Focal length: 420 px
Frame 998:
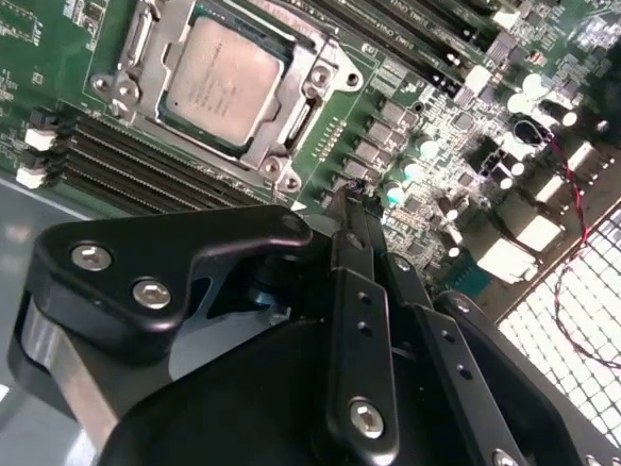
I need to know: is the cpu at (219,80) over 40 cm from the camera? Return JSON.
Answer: {"value": false}
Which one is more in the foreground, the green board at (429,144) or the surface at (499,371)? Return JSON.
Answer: {"value": "surface at (499,371)"}
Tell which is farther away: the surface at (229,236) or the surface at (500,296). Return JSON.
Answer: {"value": "surface at (500,296)"}
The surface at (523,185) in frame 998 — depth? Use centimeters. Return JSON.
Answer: {"value_cm": 20.1}
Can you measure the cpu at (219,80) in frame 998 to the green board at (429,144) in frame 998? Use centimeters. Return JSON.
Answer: {"value_cm": 9.5}
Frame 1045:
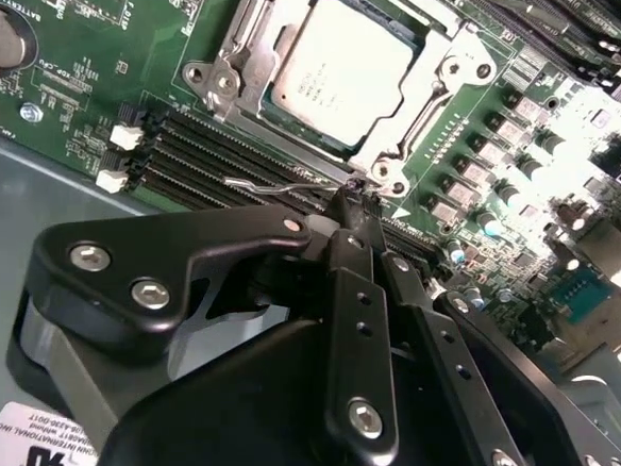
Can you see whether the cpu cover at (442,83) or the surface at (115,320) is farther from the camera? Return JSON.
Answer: {"value": "cpu cover at (442,83)"}
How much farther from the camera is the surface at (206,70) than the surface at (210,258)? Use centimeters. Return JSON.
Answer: {"value_cm": 7.1}
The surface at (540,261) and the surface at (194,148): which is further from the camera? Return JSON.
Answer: {"value": "surface at (540,261)"}
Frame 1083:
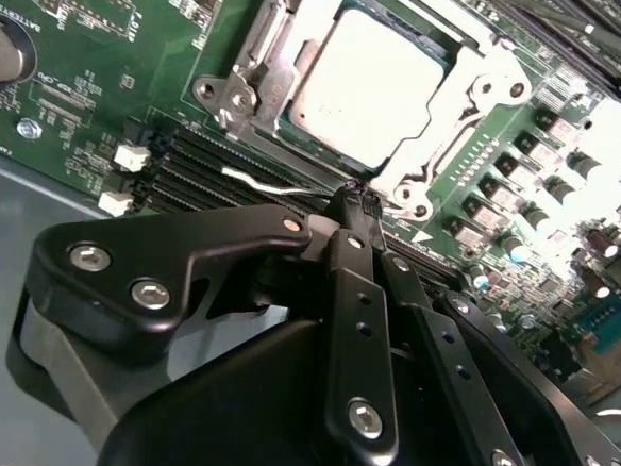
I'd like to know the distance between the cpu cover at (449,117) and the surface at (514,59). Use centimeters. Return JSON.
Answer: {"value_cm": 2.8}
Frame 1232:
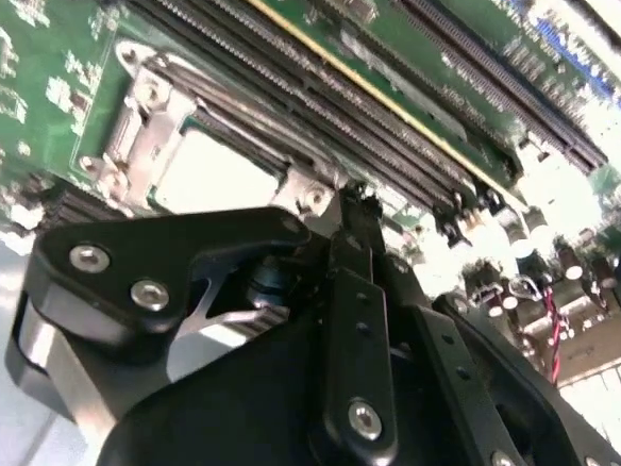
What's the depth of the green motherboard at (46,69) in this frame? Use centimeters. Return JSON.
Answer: {"value_cm": 15.1}
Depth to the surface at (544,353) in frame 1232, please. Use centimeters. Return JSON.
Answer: {"value_cm": 18.7}
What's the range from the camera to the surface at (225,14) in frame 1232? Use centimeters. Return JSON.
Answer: {"value_cm": 12.8}
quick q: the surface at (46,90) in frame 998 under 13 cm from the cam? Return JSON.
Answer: {"value": false}
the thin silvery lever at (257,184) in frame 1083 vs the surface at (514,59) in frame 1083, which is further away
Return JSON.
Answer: {"value": "thin silvery lever at (257,184) in frame 1083"}
